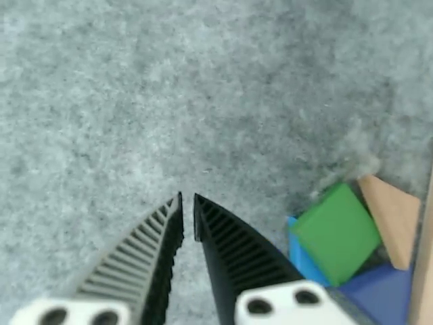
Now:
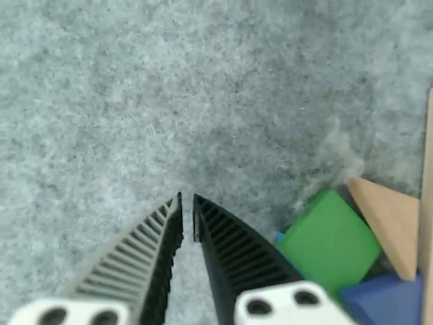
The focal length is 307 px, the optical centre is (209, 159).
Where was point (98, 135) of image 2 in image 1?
[133, 111]
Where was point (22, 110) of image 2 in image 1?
[62, 79]
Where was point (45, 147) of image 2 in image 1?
[82, 118]
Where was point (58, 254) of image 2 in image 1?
[86, 219]
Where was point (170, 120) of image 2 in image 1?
[203, 104]
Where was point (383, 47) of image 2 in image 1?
[408, 55]
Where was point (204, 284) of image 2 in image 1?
hidden
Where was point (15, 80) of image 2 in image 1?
[57, 49]
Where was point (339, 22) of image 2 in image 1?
[371, 26]
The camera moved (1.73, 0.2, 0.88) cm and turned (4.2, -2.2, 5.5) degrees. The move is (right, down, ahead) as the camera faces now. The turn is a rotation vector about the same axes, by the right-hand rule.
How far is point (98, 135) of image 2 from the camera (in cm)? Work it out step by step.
Same point in image 1: (133, 111)
Lens distortion: small
With the camera's turn undone = (133, 111) rotated by (-4.2, 2.2, -5.5) degrees = (143, 141)
Shift in x = 143 - 98 = 45 px
Pixels from centre = 143 - 209 = -66 px
Depth = (focal length · move right - pixels from centre · move ahead) / shift = (307 · 1.73 - (-66) · 0.88) / 45 = (531.11 - (-58.08)) / 45 = 589.19 / 45 = 13.1 cm
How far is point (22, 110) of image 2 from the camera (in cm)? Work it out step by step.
Same point in image 1: (62, 79)
Lens distortion: small
With the camera's turn undone = (62, 79) rotated by (-4.2, 2.2, -5.5) degrees = (73, 117)
Shift in x = 73 - 22 = 51 px
Pixels from centre = 73 - 209 = -136 px
Depth = (focal length · move right - pixels from centre · move ahead) / shift = (307 · 1.73 - (-136) · 0.88) / 51 = (531.11 - (-119.68)) / 51 = 650.79 / 51 = 12.8 cm
